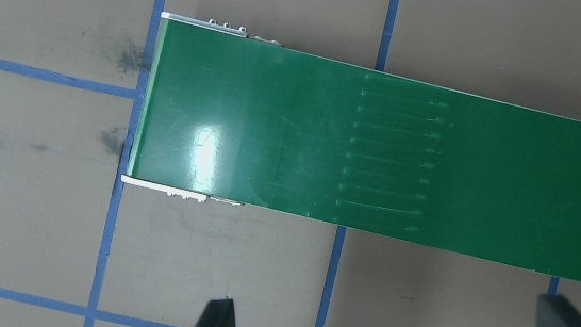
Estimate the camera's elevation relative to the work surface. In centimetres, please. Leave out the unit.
53.0
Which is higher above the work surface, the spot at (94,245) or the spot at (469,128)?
spot at (469,128)
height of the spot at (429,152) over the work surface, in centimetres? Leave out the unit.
7.5
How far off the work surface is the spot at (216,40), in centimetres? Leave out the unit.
7.3
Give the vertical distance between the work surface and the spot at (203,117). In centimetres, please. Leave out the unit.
7.2
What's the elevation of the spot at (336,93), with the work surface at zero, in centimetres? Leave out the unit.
7.4
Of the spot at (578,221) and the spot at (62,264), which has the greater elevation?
spot at (578,221)
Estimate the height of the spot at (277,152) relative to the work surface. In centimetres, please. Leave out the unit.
7.3
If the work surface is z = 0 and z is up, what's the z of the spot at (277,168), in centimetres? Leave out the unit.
7.3
